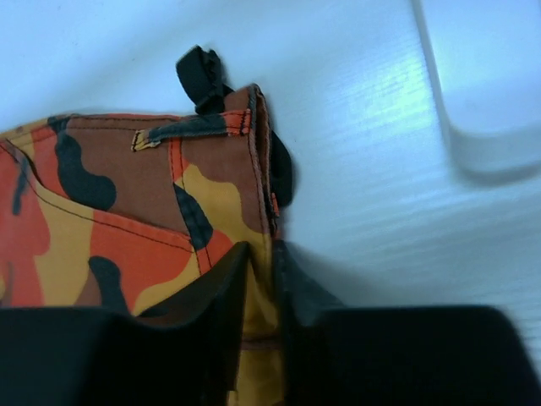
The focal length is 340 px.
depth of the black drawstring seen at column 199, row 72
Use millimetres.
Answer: around 149 mm
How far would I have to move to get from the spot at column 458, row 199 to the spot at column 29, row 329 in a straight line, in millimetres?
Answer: around 133 mm
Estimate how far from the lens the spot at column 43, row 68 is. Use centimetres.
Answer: around 22.6 cm
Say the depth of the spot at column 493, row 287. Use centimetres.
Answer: around 12.3 cm
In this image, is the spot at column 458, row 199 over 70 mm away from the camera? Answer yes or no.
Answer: yes
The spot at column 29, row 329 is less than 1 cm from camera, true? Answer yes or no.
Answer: no
